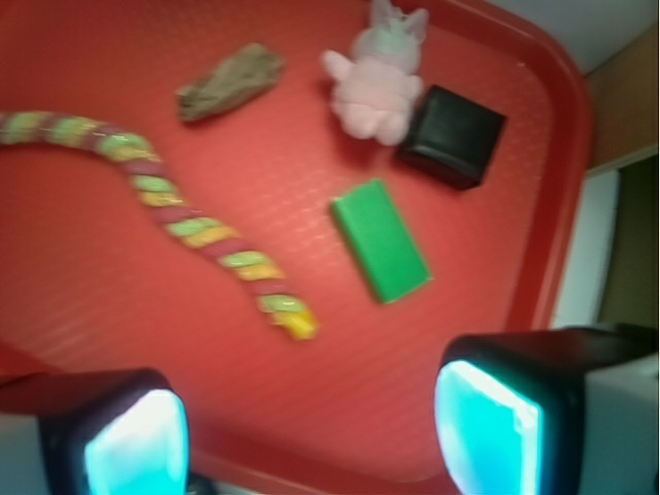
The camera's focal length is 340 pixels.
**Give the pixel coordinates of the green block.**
(x=381, y=240)

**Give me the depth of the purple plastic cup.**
not in the image

